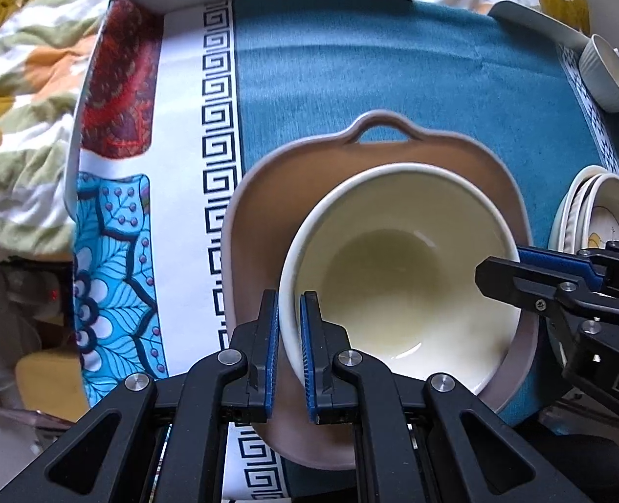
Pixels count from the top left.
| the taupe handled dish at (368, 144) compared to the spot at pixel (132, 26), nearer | taupe handled dish at (368, 144) |
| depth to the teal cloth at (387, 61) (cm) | 20 |
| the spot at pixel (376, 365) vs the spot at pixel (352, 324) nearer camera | spot at pixel (376, 365) |
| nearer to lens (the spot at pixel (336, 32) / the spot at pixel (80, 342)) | spot at pixel (80, 342) |
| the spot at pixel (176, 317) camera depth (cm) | 17 |
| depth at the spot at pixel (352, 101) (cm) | 19 |
